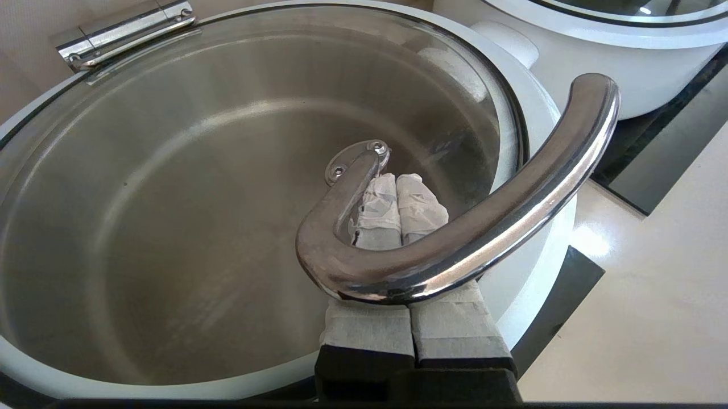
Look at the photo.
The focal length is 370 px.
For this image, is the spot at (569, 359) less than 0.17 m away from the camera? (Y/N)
N.
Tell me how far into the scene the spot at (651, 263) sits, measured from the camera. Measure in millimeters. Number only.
359
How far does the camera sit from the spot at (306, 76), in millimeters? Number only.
340
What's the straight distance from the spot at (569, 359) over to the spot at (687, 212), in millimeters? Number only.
225
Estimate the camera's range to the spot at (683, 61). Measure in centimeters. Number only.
37.1
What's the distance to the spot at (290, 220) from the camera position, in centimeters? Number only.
32.3
